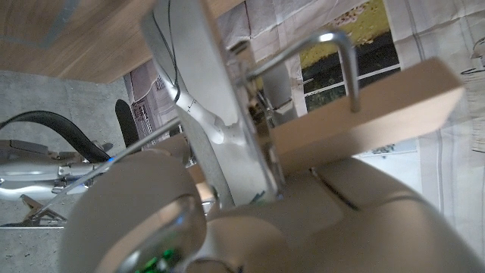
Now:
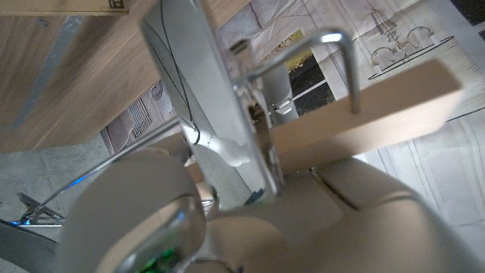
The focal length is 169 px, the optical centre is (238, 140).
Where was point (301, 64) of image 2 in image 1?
[370, 41]
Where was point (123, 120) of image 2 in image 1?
[149, 69]
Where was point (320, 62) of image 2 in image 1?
[397, 42]
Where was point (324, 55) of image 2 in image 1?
[406, 34]
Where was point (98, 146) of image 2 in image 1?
[119, 91]
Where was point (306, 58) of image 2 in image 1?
[379, 33]
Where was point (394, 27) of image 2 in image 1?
out of view
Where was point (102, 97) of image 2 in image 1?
[133, 36]
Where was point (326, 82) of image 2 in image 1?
[399, 67]
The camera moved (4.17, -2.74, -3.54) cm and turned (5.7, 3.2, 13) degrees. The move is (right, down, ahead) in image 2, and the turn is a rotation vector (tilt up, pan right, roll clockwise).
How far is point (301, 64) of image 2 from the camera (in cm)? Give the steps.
Match in image 1: (370, 41)
Lens distortion: small, but non-square pixels can throw off triangulation
Depth ≈ 35.8 cm
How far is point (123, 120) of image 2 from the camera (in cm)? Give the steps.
Match in image 1: (149, 69)
Lens distortion: small, but non-square pixels can throw off triangulation
Depth ≈ 72.1 cm
